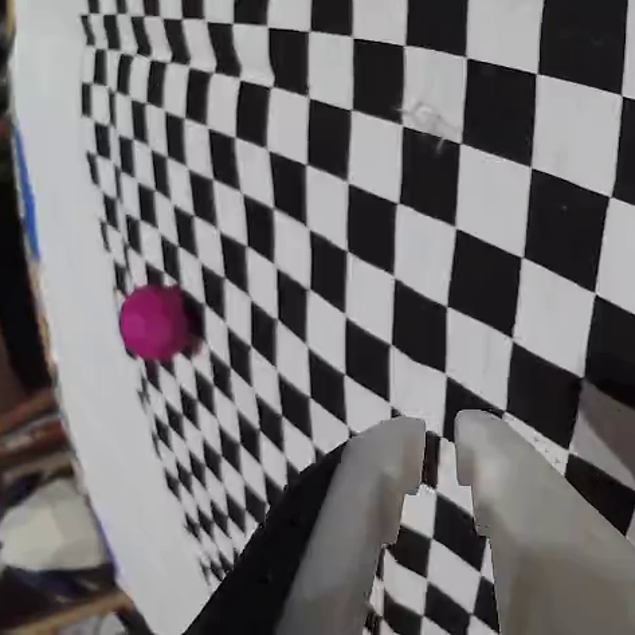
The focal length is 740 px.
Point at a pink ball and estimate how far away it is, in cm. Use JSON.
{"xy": [155, 322], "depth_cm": 29.2}
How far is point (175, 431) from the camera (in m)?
0.380
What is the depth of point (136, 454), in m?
0.464
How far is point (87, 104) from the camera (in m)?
0.348
